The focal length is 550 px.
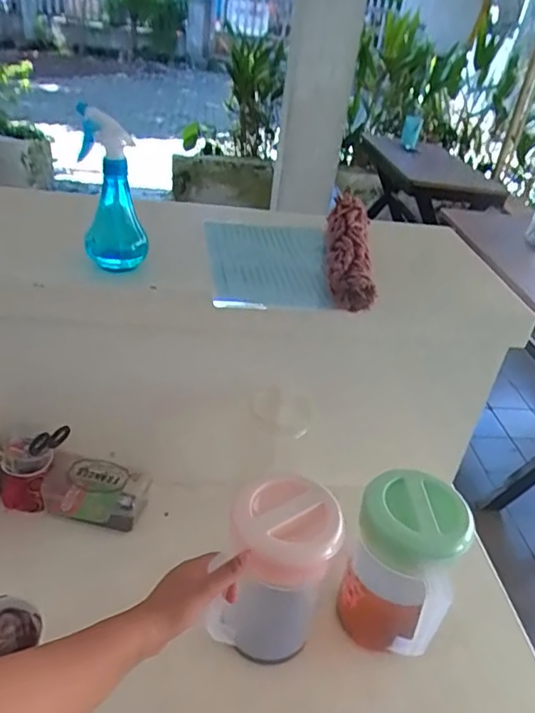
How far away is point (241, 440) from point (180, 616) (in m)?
0.393

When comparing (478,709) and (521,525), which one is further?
(521,525)

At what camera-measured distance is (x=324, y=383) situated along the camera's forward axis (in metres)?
0.876

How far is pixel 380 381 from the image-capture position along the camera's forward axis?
0.906m

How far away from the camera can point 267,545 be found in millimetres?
582

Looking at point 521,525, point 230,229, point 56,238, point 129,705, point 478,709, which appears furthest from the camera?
point 521,525

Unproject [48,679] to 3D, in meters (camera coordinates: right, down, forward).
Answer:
(-0.175, 0.258, 0.440)

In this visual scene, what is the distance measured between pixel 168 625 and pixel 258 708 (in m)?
0.221

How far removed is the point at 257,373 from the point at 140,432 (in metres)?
0.212

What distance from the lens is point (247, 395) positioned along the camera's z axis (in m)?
0.852

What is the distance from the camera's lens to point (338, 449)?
3.096 ft

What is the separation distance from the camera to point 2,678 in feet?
1.370

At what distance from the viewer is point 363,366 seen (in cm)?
88.3

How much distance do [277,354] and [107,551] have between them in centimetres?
40.7

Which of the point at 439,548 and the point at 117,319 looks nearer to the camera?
the point at 439,548

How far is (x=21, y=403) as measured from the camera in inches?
32.56

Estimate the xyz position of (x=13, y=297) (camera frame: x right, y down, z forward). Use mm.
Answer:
(-329, -77, 713)

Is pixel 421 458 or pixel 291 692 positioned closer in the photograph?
pixel 291 692

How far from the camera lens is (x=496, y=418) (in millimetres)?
2615

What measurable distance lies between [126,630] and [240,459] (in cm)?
42.3

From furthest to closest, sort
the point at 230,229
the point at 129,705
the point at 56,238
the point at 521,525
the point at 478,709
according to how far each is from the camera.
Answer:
the point at 521,525 > the point at 56,238 > the point at 230,229 > the point at 478,709 > the point at 129,705

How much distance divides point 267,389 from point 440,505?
1.023 feet

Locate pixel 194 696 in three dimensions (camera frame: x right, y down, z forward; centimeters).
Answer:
(-8.4, 39.0, 63.2)
